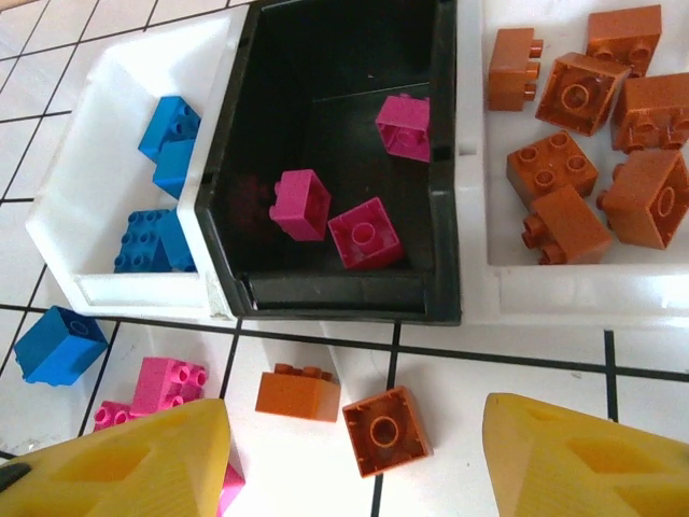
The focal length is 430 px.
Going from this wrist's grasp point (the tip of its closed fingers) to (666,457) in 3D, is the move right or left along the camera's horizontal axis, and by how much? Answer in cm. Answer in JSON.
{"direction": "right", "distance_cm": 4.6}

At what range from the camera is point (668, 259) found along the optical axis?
0.196 meters

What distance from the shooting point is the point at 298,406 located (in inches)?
7.84

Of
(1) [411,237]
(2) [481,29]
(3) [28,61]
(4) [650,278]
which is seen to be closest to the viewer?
(4) [650,278]

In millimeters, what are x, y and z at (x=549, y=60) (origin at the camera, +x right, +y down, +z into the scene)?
(120, -118, 246)

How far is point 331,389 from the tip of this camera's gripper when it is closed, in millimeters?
124

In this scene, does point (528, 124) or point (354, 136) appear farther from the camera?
point (354, 136)

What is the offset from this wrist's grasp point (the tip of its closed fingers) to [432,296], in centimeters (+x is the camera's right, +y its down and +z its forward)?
(3.7, -2.0, 9.4)

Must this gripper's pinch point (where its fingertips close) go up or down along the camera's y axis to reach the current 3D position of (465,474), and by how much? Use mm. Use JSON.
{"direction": "down", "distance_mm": 62}

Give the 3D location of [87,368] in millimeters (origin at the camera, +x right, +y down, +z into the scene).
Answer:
(-177, 73, 291)

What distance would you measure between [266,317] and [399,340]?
0.072 m

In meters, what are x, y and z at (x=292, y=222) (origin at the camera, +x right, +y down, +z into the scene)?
(-0.029, -0.023, 0.241)

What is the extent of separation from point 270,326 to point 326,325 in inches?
1.43

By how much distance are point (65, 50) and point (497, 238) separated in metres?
0.520

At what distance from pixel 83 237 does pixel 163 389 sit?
0.117m

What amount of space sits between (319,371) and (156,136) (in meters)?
0.214

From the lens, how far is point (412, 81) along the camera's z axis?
279 millimetres

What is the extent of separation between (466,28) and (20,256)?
0.388m

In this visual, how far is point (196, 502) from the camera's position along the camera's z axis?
0.248 feet

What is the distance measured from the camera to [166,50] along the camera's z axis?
0.283m

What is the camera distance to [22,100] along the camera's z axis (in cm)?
46.3

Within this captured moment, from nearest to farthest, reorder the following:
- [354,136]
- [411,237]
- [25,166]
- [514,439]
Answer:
[514,439]
[411,237]
[354,136]
[25,166]

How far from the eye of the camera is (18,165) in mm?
418

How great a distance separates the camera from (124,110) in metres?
0.301

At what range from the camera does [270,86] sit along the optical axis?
0.253 m

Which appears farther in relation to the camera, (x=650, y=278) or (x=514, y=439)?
(x=650, y=278)

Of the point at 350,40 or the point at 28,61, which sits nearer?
the point at 350,40
